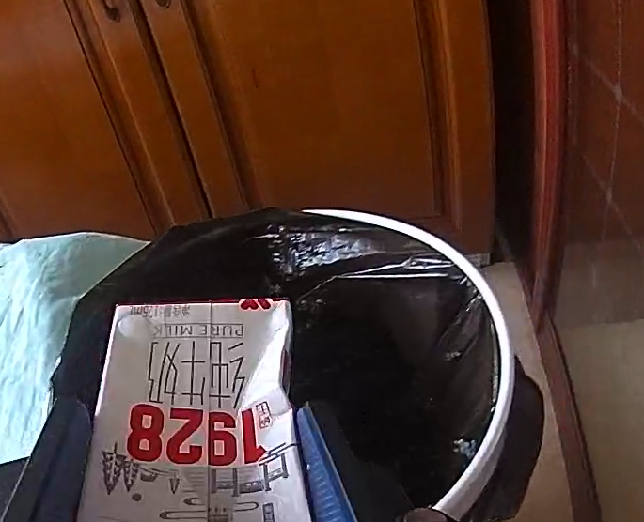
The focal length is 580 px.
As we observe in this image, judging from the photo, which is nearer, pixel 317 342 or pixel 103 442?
pixel 103 442

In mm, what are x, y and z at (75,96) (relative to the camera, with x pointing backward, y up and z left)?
(-769, 246, 352)

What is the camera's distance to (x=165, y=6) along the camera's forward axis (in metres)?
0.689

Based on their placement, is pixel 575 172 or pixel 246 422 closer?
pixel 246 422

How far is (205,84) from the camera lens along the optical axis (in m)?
0.765

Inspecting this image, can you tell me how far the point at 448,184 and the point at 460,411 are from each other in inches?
25.78

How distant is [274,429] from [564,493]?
69.7 cm

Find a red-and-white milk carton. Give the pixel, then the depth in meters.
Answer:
(199, 456), 0.106 meters

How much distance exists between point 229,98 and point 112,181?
0.805ft

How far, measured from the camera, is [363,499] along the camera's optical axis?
8.5cm

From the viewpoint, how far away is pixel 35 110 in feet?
2.564

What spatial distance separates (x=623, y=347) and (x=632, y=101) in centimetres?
23.8

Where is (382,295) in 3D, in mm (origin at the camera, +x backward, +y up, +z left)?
(-296, -17, -31)

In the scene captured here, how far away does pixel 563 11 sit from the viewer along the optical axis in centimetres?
55.6

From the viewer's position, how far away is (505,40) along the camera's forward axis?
29.81 inches

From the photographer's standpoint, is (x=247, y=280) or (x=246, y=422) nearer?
(x=246, y=422)

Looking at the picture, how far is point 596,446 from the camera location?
23.90 inches

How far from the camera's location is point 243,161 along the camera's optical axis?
84.8 centimetres
